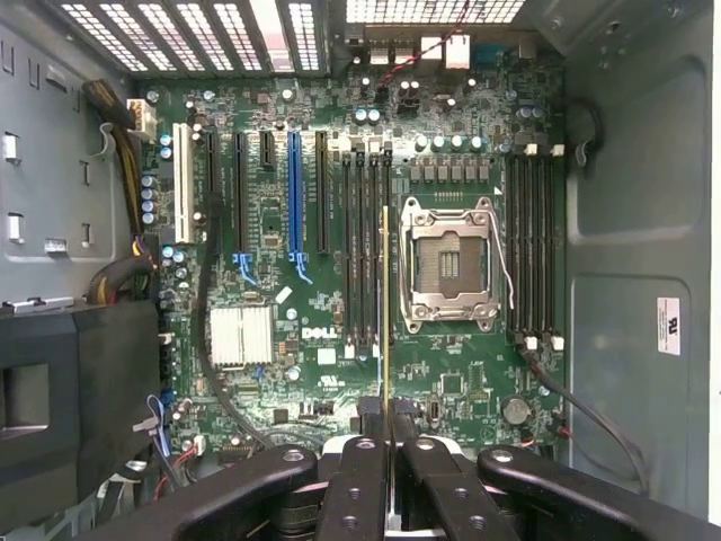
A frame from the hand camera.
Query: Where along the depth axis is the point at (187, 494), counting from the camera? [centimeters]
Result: Estimated at 8.5 cm.
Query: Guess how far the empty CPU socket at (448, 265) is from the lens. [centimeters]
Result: That's 33.8 cm.
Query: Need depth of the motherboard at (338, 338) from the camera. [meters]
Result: The motherboard at (338, 338) sits about 0.341 m away.
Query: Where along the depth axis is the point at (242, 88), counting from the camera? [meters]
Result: 0.332 m from the camera.
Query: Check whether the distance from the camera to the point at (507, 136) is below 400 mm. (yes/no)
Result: Yes
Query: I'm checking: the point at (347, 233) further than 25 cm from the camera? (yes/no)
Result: Yes
